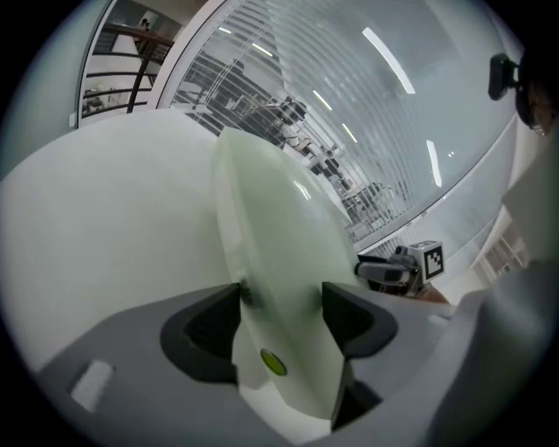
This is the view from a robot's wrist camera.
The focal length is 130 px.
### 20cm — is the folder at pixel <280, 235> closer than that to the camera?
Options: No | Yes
Yes

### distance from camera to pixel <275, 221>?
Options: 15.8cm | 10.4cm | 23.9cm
10.4cm

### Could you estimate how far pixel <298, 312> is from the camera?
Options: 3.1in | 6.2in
3.1in

